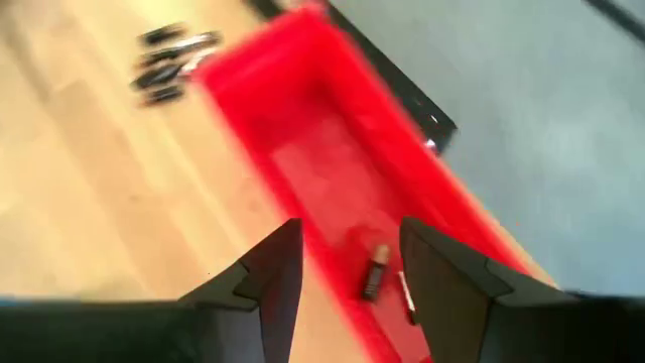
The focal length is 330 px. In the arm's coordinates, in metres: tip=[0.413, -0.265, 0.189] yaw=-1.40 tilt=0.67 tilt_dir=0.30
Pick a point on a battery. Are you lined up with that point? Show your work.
Battery: pixel (375, 271)
Where the gripper would land, going straight down: (354, 265)
Offset right in the image ≈ 0.017 m
Offset up in the image ≈ -0.006 m
Image right, in the arm's axes = (cos(yaw), sin(yaw)) = (cos(-1.40), sin(-1.40)) = (0.170, -0.985)
Image up, in the arm's axes = (-sin(yaw), cos(yaw)) = (0.985, 0.170)
Move = offset right * image right + offset up * image up = 0.017 * (0.170, -0.985) + (-0.006) * (0.985, 0.170) = (-0.003, -0.018) m
Goal = tip + move = (0.413, -0.265) + (-0.003, -0.018) = (0.410, -0.283) m
Distance to move = sqrt((-0.003)^2 + (-0.018)^2) = 0.018 m
Lined up (within 0.02 m)? 0.018 < 0.02, so yes
